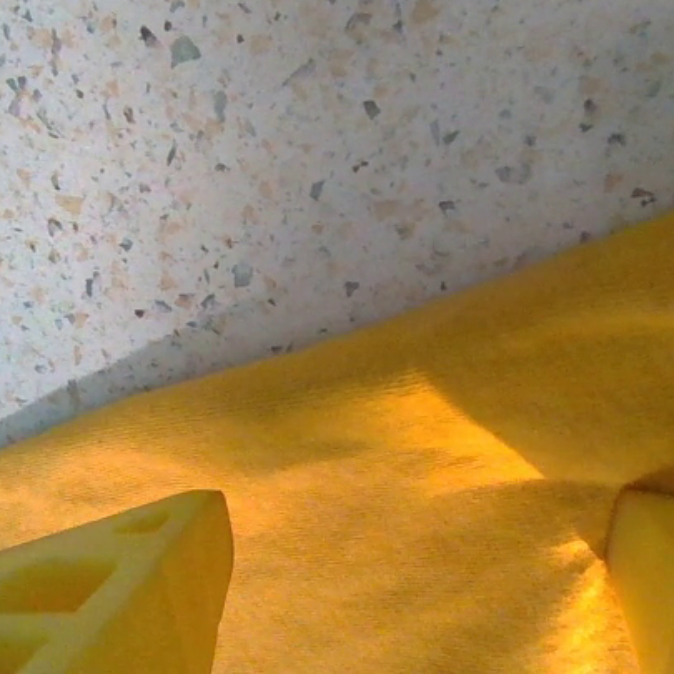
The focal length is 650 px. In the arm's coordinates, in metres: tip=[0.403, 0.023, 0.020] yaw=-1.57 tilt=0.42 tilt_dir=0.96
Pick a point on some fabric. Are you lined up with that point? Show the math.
Fabric: pixel (420, 470)
Spot straight below the gripper: (439, 495)
Offset right in the image ≈ -0.004 m
Offset up in the image ≈ 0.004 m
Image right, in the arm's axes = (cos(yaw), sin(yaw)) = (cos(-1.57), sin(-1.57)) = (0.001, -1.000)
Image up, in the arm's axes = (-sin(yaw), cos(yaw)) = (1.000, 0.001)
Move = offset right * image right + offset up * image up = -0.004 * (0.001, -1.000) + 0.004 * (1.000, 0.001) = (0.004, 0.004) m
New position = tip + move = (0.403, 0.023) + (0.004, 0.004) = (0.407, 0.027) m
Distance to move = sqrt(0.004^2 + 0.004^2) = 0.006 m
Lined up (within 0.02 m)? 0.006 < 0.02, so yes
